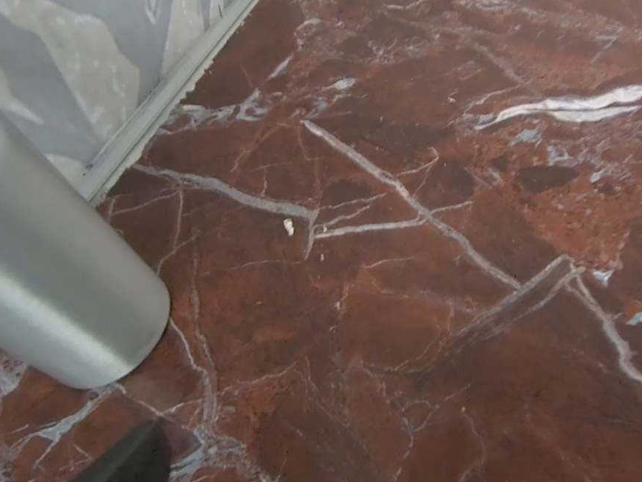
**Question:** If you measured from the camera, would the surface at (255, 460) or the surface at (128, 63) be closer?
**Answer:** surface at (255, 460)

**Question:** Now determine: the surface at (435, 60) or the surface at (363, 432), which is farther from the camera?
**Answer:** surface at (435, 60)

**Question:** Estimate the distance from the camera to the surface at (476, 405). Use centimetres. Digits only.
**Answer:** 17.9

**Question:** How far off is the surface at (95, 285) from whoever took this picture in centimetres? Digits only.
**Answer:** 19.7

